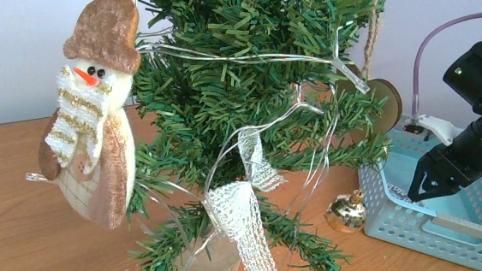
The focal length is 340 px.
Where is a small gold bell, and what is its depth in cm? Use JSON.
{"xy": [345, 215], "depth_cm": 30.9}
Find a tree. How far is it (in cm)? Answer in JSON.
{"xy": [223, 13], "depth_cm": 15.0}
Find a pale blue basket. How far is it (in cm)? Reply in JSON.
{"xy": [455, 227], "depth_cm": 41.8}
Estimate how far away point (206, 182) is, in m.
0.214
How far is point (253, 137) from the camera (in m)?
0.238
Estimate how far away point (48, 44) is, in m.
0.520
